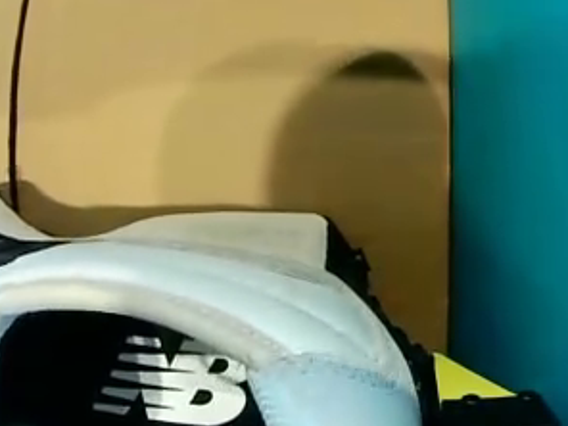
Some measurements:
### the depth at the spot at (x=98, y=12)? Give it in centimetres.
It's roughly 15.6 centimetres from the lens.

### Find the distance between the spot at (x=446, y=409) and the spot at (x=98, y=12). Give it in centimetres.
Roughly 19.8 centimetres.

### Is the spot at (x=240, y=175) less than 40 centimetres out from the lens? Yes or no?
Yes.

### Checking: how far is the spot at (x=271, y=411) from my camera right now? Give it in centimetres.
Around 6.9 centimetres.

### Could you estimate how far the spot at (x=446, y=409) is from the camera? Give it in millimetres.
That's 73 millimetres.

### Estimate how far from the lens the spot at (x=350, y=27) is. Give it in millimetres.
Looks like 144 millimetres.

